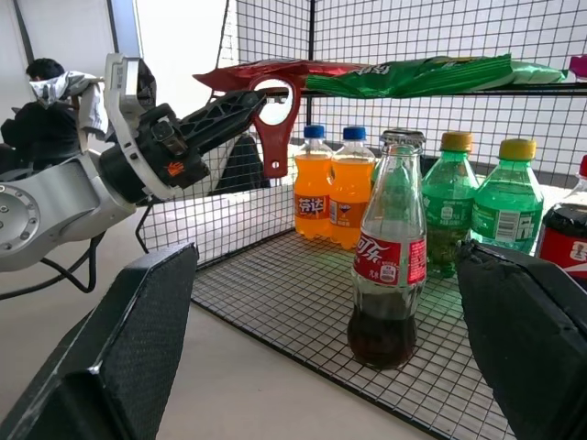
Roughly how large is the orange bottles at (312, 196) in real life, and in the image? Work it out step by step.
True span ~ 15.7 cm
Opposite edges: (311, 238), (314, 125)
Span in pixels = sqrt((314 - 311)**2 + (238 - 125)**2) = 113 px
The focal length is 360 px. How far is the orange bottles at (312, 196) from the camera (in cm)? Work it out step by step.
Distance = focal length * true span / span in pixels = 360 * 15.7 / 113 = 50.0 cm
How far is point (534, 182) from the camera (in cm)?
33.6
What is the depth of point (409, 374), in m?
0.281
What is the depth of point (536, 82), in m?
0.226
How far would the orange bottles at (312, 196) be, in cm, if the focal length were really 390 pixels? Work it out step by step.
Distance = focal length * true span / span in pixels = 390 * 15.7 / 113 = 54.2 cm
